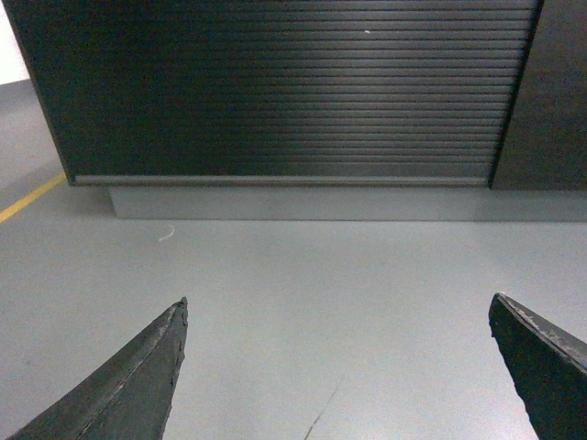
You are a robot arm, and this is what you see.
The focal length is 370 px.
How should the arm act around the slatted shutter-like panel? Approach slowly, don't push on the slats.
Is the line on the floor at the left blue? No, it's yellow.
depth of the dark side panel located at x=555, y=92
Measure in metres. 0.987
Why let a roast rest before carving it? Resting lets the juices settle back into the meat so less runs out when you cut it.
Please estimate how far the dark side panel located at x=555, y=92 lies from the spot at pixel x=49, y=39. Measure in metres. 1.355
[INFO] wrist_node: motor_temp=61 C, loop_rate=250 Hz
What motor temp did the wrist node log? The wrist node logged a motor temp of 61 C.
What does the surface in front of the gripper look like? It's a smooth, plain light grey surface with a few small marks.
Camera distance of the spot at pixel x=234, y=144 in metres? 1.085
